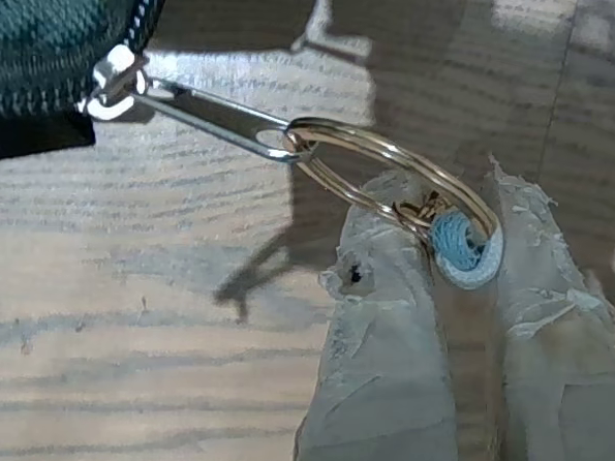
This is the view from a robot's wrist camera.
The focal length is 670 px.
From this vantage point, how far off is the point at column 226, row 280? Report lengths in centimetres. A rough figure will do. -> In this image, the depth of the point at column 226, row 280 is roughly 30 centimetres.
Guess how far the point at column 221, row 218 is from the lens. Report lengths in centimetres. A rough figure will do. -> From the viewpoint of this photo, the point at column 221, row 218 is 29 centimetres away.
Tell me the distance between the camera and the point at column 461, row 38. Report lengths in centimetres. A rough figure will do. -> From where the picture was taken, the point at column 461, row 38 is about 26 centimetres away.
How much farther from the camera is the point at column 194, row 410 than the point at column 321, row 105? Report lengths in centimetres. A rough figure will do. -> From the camera, the point at column 194, row 410 is more distant than the point at column 321, row 105 by 5 centimetres.
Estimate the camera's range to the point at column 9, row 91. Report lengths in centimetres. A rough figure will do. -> Seen from the camera, the point at column 9, row 91 lies at a depth of 11 centimetres.
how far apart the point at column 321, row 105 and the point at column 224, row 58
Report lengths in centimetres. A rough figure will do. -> The Euclidean distance from the point at column 321, row 105 to the point at column 224, row 58 measures 4 centimetres.
